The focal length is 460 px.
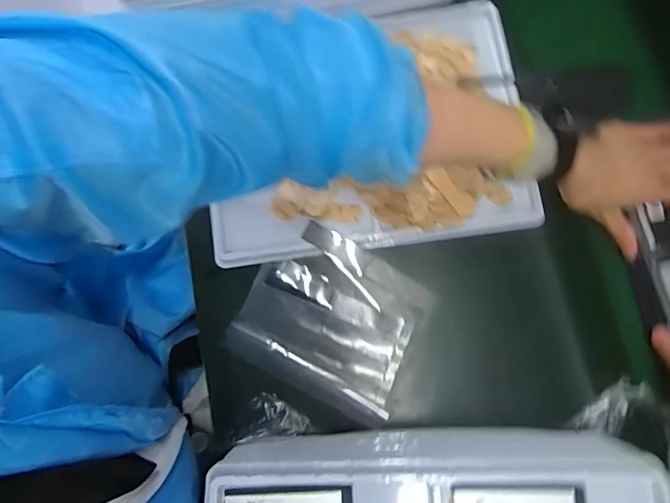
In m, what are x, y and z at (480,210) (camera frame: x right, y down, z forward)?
(0.140, -0.040, 0.446)

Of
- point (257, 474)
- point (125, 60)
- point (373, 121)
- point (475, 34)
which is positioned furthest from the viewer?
point (475, 34)

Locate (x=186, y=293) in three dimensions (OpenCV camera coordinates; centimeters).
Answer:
(-17.3, 4.9, 54.4)

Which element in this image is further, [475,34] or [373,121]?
[475,34]

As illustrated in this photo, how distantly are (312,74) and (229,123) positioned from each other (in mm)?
54

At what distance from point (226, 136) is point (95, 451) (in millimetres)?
177

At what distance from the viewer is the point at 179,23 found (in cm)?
23.9

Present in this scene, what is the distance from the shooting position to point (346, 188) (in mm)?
460

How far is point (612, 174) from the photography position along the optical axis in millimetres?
380

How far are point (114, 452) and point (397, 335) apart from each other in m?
0.263

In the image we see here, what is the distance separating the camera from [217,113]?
23.9 centimetres

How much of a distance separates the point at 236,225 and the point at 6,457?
0.284 metres

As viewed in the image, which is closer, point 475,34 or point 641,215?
point 641,215

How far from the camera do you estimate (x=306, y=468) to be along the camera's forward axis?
341 millimetres

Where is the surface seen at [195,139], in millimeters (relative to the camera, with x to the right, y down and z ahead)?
(-72, -57, 238)

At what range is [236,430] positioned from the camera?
43.8 cm

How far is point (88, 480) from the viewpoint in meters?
0.235

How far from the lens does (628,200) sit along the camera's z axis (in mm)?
411

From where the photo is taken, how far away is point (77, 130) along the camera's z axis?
217 millimetres

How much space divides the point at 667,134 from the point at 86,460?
534mm

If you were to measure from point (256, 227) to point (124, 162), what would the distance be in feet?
0.754

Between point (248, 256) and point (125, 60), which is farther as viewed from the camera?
point (248, 256)

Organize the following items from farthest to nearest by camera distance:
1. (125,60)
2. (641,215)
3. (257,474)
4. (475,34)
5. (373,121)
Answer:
(475,34) > (641,215) > (257,474) > (373,121) > (125,60)
